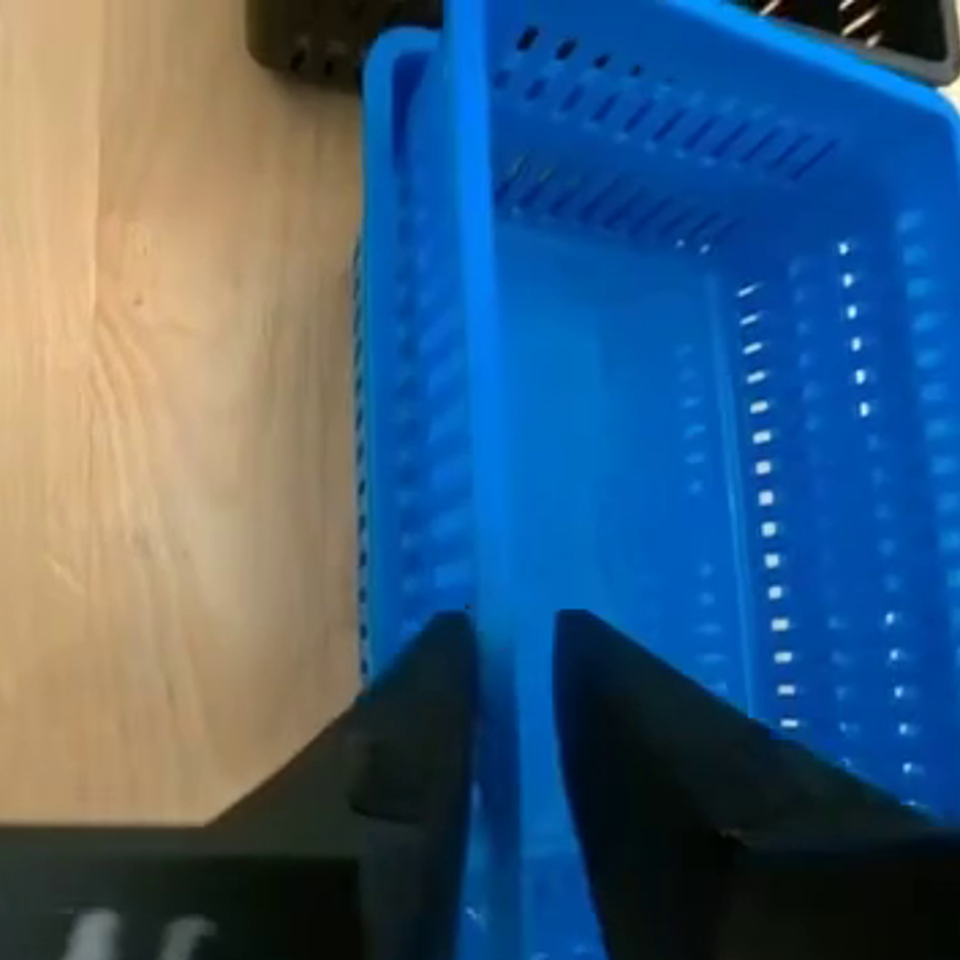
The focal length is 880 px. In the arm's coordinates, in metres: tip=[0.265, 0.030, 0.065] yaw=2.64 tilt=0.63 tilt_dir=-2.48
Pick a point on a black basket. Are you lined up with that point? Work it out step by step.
Black basket: pixel (316, 55)
Going straight down, the gripper lands at: (374, 656)
Offset right in the picture ≈ -0.019 m
Offset up in the picture ≈ 0.124 m
Picture right, in the arm's axes = (cos(yaw), sin(yaw)) = (cos(2.64), sin(2.64)) = (-0.877, 0.481)
Picture up, in the arm's axes = (-sin(yaw), cos(yaw)) = (-0.481, -0.877)
Move = offset right * picture right + offset up * picture up = -0.019 * (-0.877, 0.481) + 0.124 * (-0.481, -0.877) = (-0.043, -0.118) m
Target = tip + move = (0.265, 0.030) + (-0.043, -0.118) = (0.222, -0.088) m
Distance to move = sqrt((-0.043)^2 + (-0.118)^2) = 0.126 m
Lined up (within 0.02 m)? 0.126 >= 0.02, so no
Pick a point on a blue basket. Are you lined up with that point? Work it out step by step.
Blue basket: pixel (683, 409)
Going straight down, the gripper lands at: (374, 656)
Offset right in the picture ≈ 0.068 m
Offset up in the picture ≈ 0.055 m
Picture right, in the arm's axes = (cos(yaw), sin(yaw)) = (cos(2.64), sin(2.64)) = (-0.877, 0.481)
Picture up, in the arm's axes = (-sin(yaw), cos(yaw)) = (-0.481, -0.877)
Move = offset right * picture right + offset up * picture up = 0.068 * (-0.877, 0.481) + 0.055 * (-0.481, -0.877) = (-0.086, -0.016) m
Target = tip + move = (0.265, 0.030) + (-0.086, -0.016) = (0.179, 0.014) m
Distance to move = sqrt((-0.086)^2 + (-0.016)^2) = 0.087 m
Lined up (within 0.02 m)? 0.087 >= 0.02, so no
